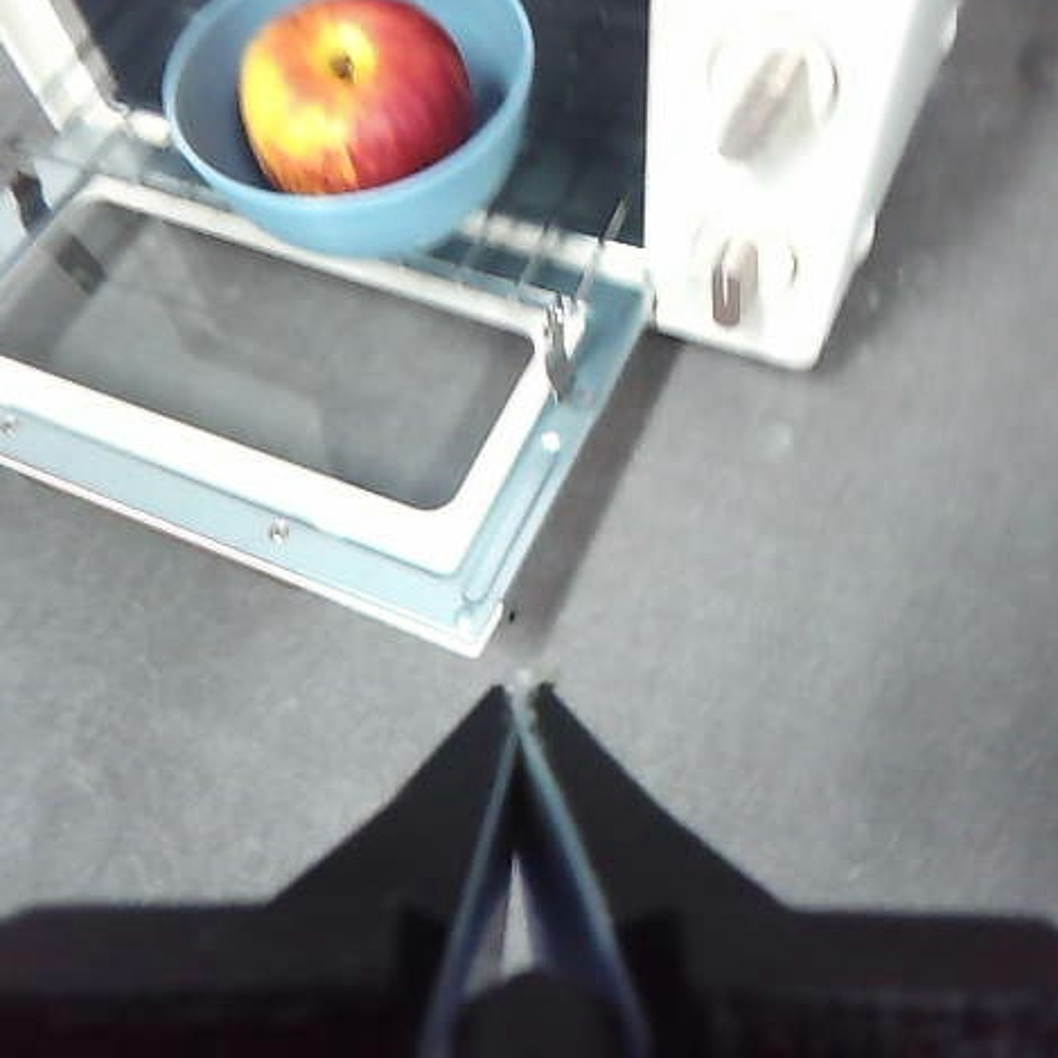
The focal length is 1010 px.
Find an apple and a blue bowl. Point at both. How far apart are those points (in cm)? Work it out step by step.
Apple: pixel (353, 82), depth ≈ 31.5 cm
Blue bowl: pixel (386, 222), depth ≈ 31.5 cm
Difference in the image plane ≈ 4.4 cm
Depth difference = 31.5 - 31.5 = 0.0 cm
Total distance = √(difference in the image plane² + depth difference²) = √(4.4² + 0.0²) = 4.4 cm
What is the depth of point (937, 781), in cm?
34.6
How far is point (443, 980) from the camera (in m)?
0.074
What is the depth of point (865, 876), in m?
0.334
